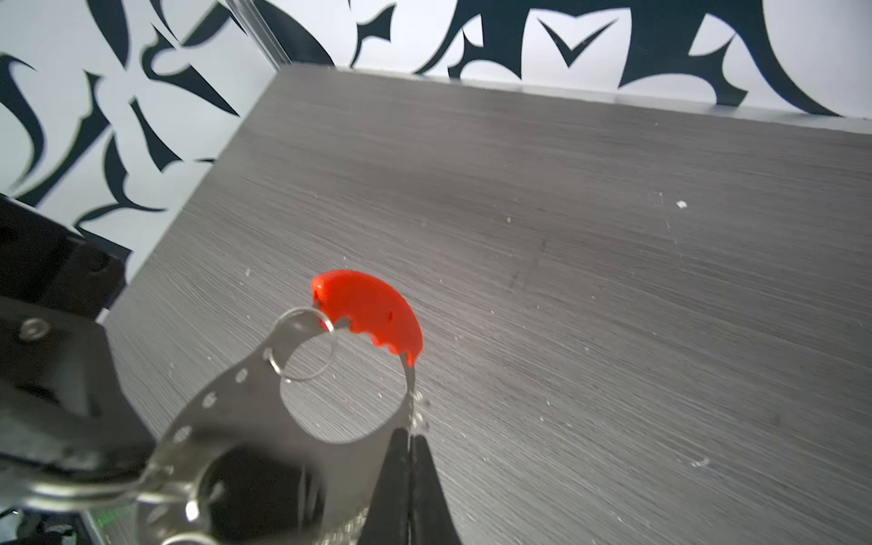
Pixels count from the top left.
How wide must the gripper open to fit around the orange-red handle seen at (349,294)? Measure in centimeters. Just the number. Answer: 2.5
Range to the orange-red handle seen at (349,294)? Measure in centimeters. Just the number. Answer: 12.9
